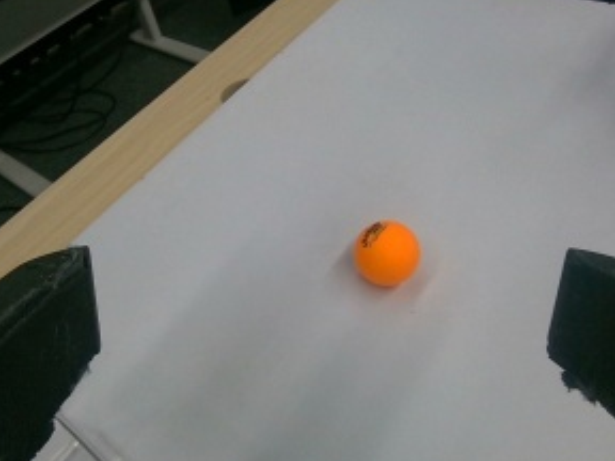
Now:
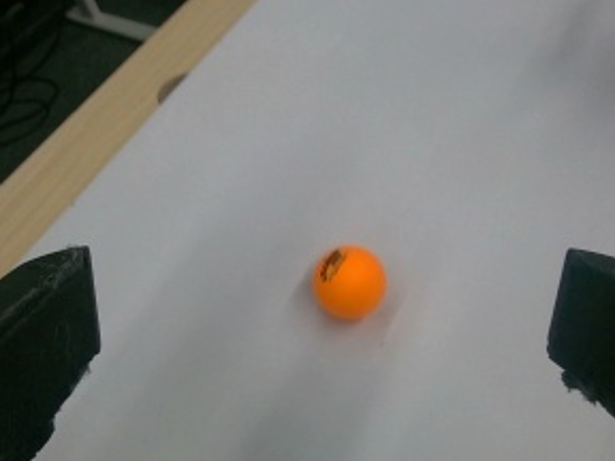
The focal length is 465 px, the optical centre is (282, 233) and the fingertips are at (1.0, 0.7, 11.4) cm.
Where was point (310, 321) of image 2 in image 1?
[349, 285]
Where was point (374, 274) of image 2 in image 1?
[410, 245]
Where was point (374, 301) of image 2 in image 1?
[408, 270]
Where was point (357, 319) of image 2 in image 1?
[392, 285]
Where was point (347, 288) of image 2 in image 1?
[384, 255]
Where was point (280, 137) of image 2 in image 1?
[331, 134]
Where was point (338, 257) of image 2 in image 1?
[378, 227]
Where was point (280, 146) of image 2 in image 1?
[331, 141]
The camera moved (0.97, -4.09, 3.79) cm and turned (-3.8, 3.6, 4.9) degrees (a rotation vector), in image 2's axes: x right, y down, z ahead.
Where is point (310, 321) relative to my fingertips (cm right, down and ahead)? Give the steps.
Same point in image 1: (349, 285)
Lens distortion: small
With the camera's turn undone = (349, 285) rotated by (3.8, -3.6, -4.9) degrees = (322, 249)
Shift in y = 249 − 321 = -72 px
Pixels from centre = 249 − 233 = 16 px
Depth = (focal length × move down − pixels from centre × move ahead) ÷ shift = (465 × (-4.09) − 16 × 3.79) ÷ (-72) = (-1901.85 − 60.64) ÷ (-72) = -1962.49 ÷ (-72) = 27.3 cm
Right of the camera = (x − centre x) × depth ÷ focal length = (310 − 282) × 27.3 ÷ 465 = 1.6 cm
Down from the camera = (y − centre y) × depth ÷ focal length = (321 − 233) × 27.3 ÷ 465 = 5.2 cm
From the fingertips = (right, down, depth) − fingertips = (1.6, 5.2, 27.3) − (1.0, 0.7, 11.4) = (0.6, 4.5, 15.9) cm
Between the fingers? no
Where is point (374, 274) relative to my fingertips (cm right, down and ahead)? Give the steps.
Same point in image 1: (410, 245)
Lens distortion: small
With the camera's turn undone = (410, 245) rotated by (3.8, -3.6, -4.9) degrees = (378, 205)
Shift in y = 205 − 274 = -69 px
Pixels from centre = 205 − 233 = -28 px
Depth = (focal length × move down − pixels from centre × move ahead) ÷ shift = (465 × (-4.09) − (-28) × 3.79) ÷ (-69) = (-1901.85 − (-106.12)) ÷ (-69) = -1795.73 ÷ (-69) = 26.0 cm
Right of the camera = (x − centre x) × depth ÷ focal length = (374 − 282) × 26.0 ÷ 465 = 5.1 cm
Down from the camera = (y − centre y) × depth ÷ focal length = (274 − 233) × 26.0 ÷ 465 = 2.3 cm
From the fingertips = (right, down, depth) − fingertips = (5.1, 2.3, 26.0) − (1.0, 0.7, 11.4) = (4.1, 1.6, 14.6) cm
Between the fingers? no
